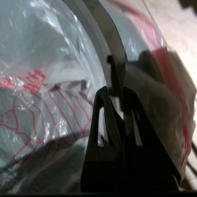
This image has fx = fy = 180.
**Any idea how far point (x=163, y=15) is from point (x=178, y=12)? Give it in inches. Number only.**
1.2

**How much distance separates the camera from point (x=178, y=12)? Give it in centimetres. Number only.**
39.6

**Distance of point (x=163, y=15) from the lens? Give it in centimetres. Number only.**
40.9

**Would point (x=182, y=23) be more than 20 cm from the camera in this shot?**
yes

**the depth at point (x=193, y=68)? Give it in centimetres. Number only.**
39.4

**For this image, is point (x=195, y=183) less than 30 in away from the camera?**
yes

